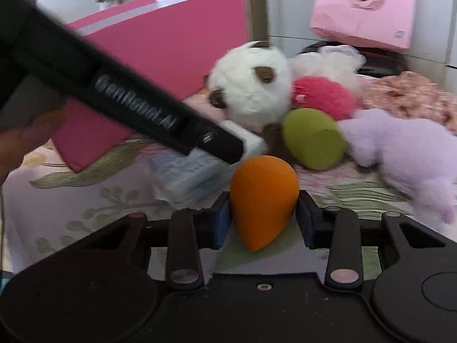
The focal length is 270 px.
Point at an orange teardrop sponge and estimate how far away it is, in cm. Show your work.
Location: (264, 183)
Edges: (260, 156), (271, 241)
Size in the image = √((271 - 260)² + (241 - 156)²) = 86 px
Actual size ≈ 4.3 cm
Distance from the camera = focal length × actual size / size in the image = 270 × 4.3 / 86 = 13.5 cm
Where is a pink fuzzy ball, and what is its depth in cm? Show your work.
Location: (323, 94)
Edges: (293, 87), (357, 107)
Size in the image = √((357 - 293)² + (107 - 87)²) = 67 px
Actual size ≈ 5.7 cm
Distance from the camera = focal length × actual size / size in the image = 270 × 5.7 / 67 = 23.0 cm
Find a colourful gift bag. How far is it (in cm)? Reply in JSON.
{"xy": [365, 5], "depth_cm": 70.5}
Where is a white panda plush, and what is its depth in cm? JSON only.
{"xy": [250, 81], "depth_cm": 20.9}
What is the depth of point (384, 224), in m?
0.083
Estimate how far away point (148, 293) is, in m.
0.048
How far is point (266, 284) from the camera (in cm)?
5.6
